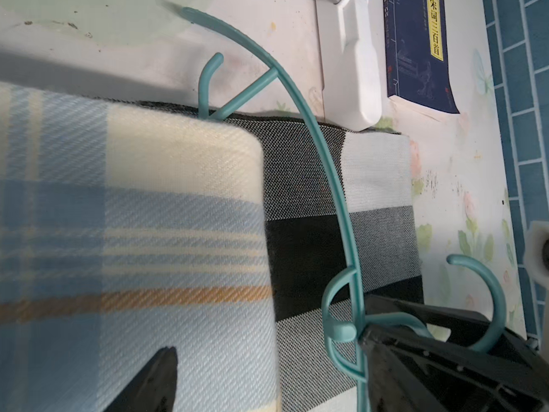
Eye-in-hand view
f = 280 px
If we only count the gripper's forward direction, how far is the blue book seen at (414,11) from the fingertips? 38.1 cm
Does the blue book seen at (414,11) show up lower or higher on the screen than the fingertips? Higher
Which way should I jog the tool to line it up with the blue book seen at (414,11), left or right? Right
